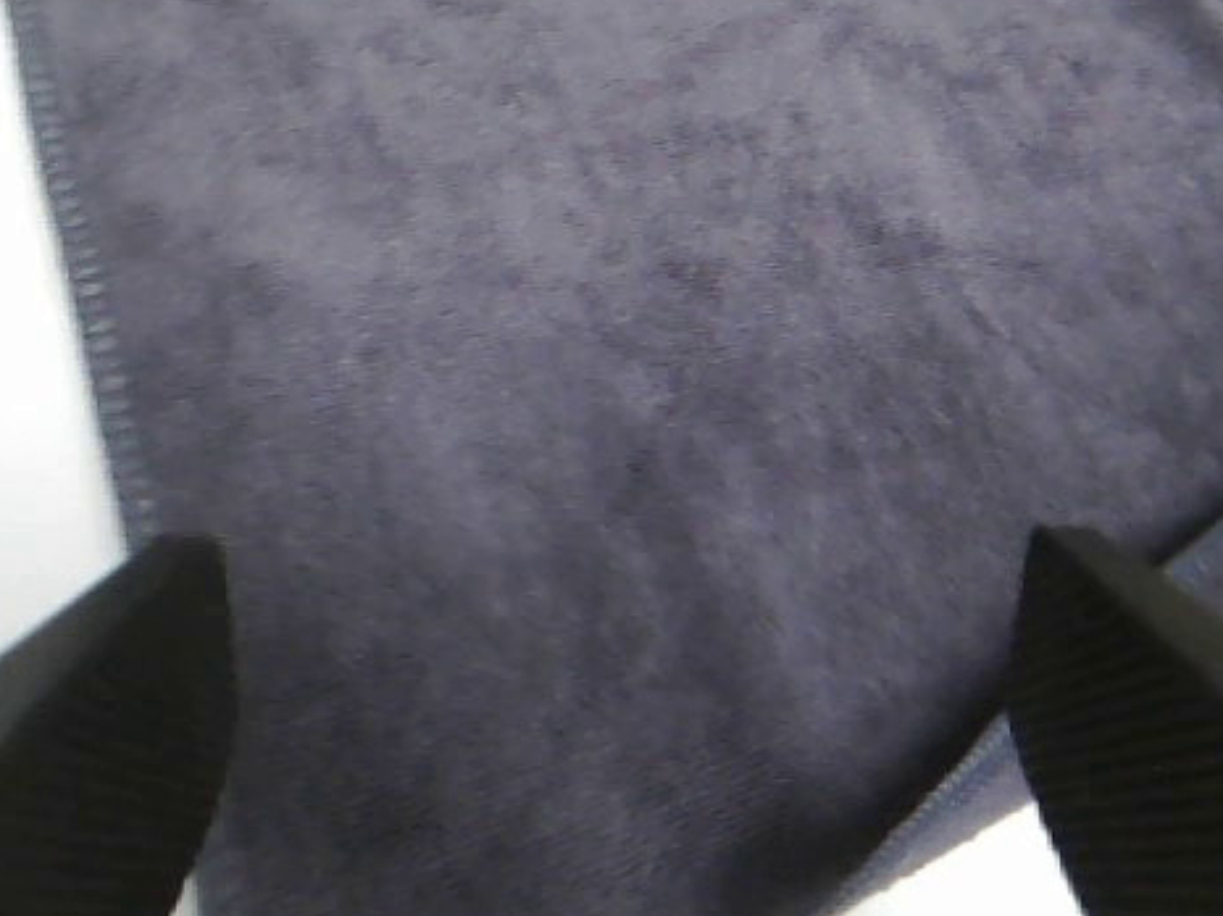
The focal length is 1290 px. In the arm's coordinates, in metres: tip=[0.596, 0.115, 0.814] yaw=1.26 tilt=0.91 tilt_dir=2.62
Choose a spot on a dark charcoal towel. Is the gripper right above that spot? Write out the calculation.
Dark charcoal towel: pixel (669, 177)
Spot straight below the gripper: (454, 776)
Error right in the image ≈ 0.037 m
Error up in the image ≈ 0.116 m
Image right, in the arm's axes = (cos(yaw), sin(yaw)) = (cos(1.26), sin(1.26)) = (0.306, 0.952)
Image up, in the arm's axes = (-sin(yaw), cos(yaw)) = (-0.952, 0.306)
Move = error right × image right + error up × image up = 0.037 × (0.306, 0.952) + 0.116 × (-0.952, 0.306) = (-0.099, 0.071) m
New position = tip + move = (0.596, 0.115) + (-0.099, 0.071) = (0.497, 0.186) m
Length of the move = √((-0.099)² + 0.071²) = 0.122 m
Lined up (within 0.02 m)? 0.122 ≥ 0.02, so no
